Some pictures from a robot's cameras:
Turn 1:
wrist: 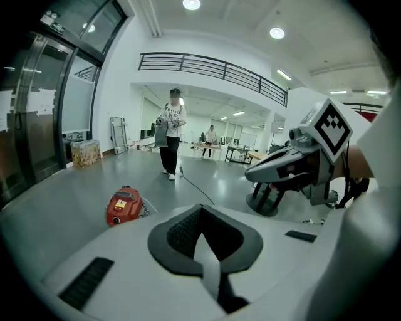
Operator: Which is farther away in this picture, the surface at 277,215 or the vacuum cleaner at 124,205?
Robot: The surface at 277,215.
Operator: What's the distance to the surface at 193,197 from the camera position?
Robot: 1.30 m.
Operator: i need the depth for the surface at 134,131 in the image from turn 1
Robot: 3.37 m.
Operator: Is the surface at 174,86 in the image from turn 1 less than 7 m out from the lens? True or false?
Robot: True.
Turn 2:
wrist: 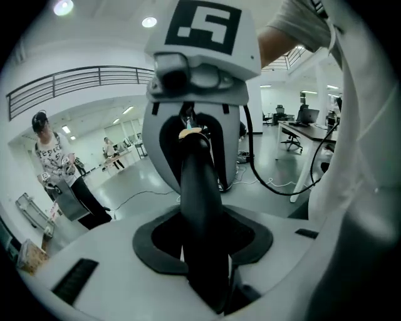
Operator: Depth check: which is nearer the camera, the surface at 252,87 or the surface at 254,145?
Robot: The surface at 254,145.
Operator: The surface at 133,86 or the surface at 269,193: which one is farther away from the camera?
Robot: The surface at 133,86.
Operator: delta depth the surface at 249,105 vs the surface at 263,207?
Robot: 2.30 m.
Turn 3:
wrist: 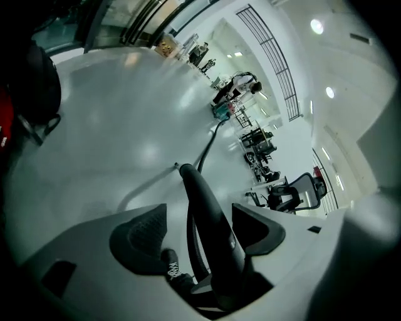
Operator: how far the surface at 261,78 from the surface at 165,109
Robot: 5.84 m.
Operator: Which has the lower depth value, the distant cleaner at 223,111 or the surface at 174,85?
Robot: The surface at 174,85.
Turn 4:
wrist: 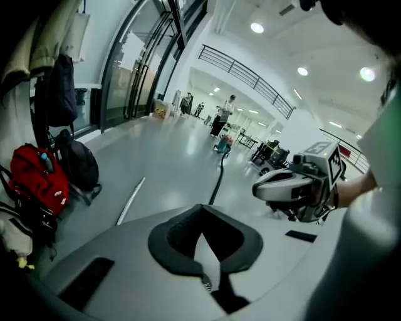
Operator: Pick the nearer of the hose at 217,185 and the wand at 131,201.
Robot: The wand.
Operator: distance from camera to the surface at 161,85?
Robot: 2.44 m.
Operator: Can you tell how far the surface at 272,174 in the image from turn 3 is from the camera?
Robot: 3.62 m.
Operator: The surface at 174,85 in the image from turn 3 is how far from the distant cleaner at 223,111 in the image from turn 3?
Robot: 1.06 m.
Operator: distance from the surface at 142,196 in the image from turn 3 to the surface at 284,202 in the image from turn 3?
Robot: 1.61 m.
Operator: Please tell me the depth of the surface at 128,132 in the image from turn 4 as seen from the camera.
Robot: 1.36 m.
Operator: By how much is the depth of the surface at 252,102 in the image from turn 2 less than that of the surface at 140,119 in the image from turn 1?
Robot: 0.56 m.
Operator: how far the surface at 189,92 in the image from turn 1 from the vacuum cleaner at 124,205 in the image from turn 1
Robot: 4.02 m.
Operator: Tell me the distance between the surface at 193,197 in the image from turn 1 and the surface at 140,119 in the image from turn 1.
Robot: 4.19 m.
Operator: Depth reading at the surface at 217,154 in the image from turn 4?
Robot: 2.21 m.
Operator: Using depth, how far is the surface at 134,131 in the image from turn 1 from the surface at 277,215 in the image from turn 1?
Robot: 4.88 m.
